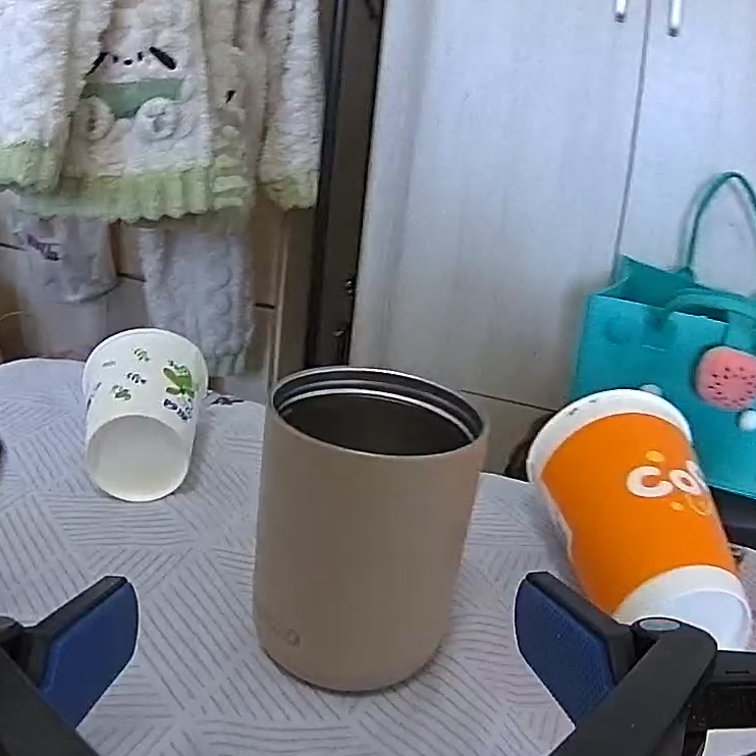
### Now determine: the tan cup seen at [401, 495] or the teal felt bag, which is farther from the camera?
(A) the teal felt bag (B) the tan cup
A

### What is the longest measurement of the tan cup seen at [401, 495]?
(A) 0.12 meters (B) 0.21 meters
A

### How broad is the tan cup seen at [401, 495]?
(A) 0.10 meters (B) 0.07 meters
B

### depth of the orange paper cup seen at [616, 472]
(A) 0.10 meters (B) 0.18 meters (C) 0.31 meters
C

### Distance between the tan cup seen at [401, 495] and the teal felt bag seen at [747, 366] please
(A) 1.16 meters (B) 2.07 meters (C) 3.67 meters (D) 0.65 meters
D

